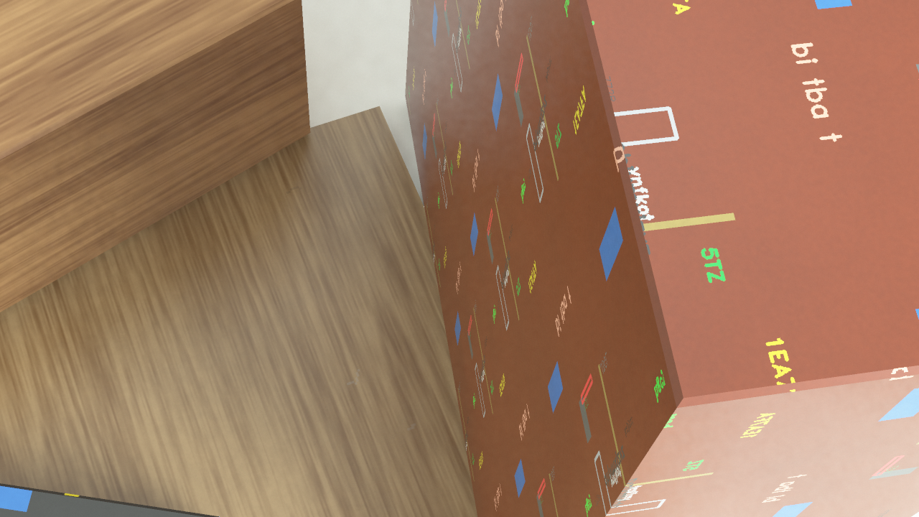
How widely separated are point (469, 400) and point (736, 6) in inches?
7.07

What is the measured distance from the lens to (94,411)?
35.9 cm

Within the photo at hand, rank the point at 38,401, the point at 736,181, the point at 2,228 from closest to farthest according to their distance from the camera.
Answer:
1. the point at 736,181
2. the point at 2,228
3. the point at 38,401

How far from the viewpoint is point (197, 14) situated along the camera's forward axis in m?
0.331

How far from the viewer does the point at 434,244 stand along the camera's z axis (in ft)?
1.228

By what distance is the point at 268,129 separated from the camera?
379 millimetres

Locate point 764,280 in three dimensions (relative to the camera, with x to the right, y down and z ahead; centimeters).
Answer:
(3.6, 0.3, 16.0)

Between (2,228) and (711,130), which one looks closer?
(711,130)

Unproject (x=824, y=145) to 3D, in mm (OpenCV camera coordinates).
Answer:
(45, -14, 168)

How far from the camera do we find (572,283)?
0.658ft

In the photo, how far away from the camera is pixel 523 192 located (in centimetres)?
23.1

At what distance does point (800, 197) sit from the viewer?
0.165 m

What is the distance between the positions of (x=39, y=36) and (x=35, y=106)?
0.019 m

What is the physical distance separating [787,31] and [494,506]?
171mm

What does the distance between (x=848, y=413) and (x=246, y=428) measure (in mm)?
220

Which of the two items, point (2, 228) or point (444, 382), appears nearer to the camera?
point (2, 228)

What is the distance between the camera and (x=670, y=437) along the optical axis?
0.164m

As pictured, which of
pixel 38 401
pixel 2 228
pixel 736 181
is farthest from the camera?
pixel 38 401

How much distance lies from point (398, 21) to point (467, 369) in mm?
131

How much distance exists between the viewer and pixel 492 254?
27.4cm

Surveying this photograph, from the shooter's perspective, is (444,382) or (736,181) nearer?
(736,181)

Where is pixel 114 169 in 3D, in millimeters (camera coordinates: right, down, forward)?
(-87, -23, 346)

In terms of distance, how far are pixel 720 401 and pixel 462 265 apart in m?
0.170
